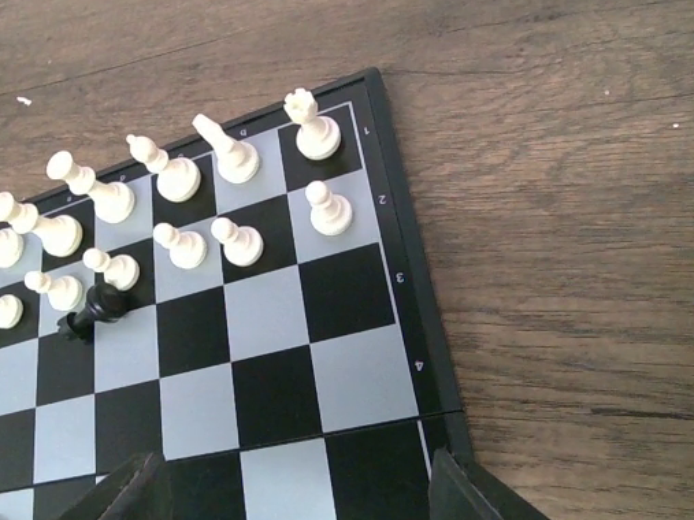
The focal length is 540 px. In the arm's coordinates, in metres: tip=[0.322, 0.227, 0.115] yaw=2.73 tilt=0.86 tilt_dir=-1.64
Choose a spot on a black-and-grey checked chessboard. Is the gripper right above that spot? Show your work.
Black-and-grey checked chessboard: at (288, 379)
Where the gripper would land: (396, 490)
Offset right in the picture ≈ -0.036 m
Offset up in the picture ≈ 0.038 m
Picture right, in the arm's axes = (cos(yaw), sin(yaw)) = (cos(2.73), sin(2.73)) = (-0.916, 0.400)
Picture up, in the arm's axes = (-sin(yaw), cos(yaw)) = (-0.400, -0.916)
Move = offset right × picture right + offset up × picture up = -0.036 × (-0.916, 0.400) + 0.038 × (-0.400, -0.916) = (0.018, -0.049) m
New position = tip + move = (0.322, 0.227) + (0.018, -0.049) = (0.340, 0.178) m
Distance to move = √(0.018² + (-0.049)²) = 0.052 m
Lined up (within 0.02 m)? 0.052 ≥ 0.02, so no
